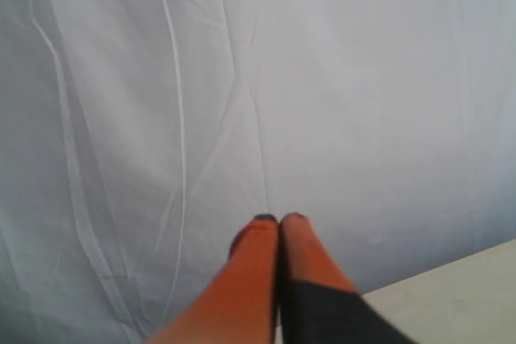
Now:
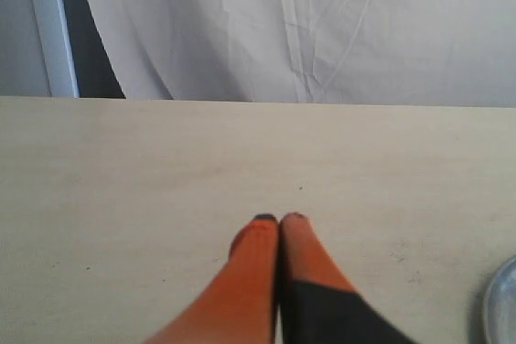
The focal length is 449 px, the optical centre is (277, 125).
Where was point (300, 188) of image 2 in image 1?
out of view
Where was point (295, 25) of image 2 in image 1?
[110, 277]
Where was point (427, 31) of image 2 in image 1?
hidden
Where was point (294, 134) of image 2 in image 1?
out of view
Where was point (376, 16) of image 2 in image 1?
[194, 243]
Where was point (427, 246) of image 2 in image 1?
out of view
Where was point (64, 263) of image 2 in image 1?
out of view
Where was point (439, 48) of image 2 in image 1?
hidden
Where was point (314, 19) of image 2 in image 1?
[130, 265]
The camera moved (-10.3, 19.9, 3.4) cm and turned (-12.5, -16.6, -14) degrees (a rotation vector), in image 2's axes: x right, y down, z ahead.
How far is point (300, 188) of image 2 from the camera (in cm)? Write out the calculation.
In image 1: out of view, so can't triangulate
Depth ≈ 49.3 cm
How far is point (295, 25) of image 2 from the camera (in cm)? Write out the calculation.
In image 1: (110, 277)
Lens distortion: small
With the camera's turn undone = (110, 277) rotated by (12.5, 16.6, 14) degrees = (233, 143)
Disparity in y = 143 − 25 = 118 px
Pixels from centre = 143 − 125 = 18 px
Depth = (focal length × move down − pixels from centre × move ahead) ÷ disparity = (449 × 19.9 − 18 × 3.4) ÷ 118 = (8935.1 − 61.2) ÷ 118 = 8873.9 ÷ 118 = 75.2 cm
